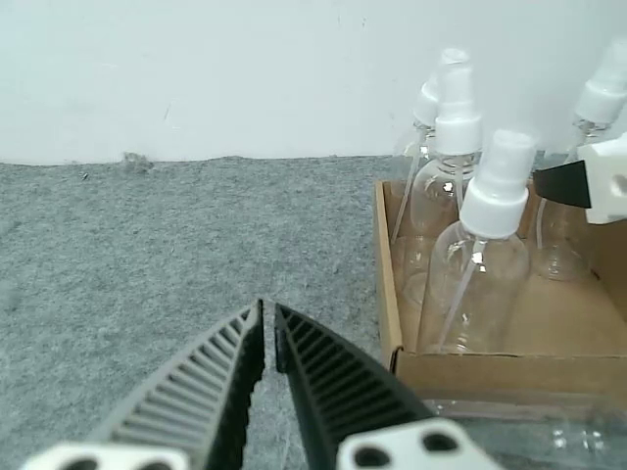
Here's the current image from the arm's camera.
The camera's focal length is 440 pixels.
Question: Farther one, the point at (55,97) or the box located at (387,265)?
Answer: That's the point at (55,97).

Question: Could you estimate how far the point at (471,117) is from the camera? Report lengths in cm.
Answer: Around 24.3 centimeters.

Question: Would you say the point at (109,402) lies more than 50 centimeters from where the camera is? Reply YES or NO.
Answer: NO

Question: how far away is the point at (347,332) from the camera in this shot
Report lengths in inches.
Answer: 13.2 inches or so.

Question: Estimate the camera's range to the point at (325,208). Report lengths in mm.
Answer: Somewhere near 454 millimeters.

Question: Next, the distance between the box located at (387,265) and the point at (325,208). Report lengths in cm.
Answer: 18.7 centimeters

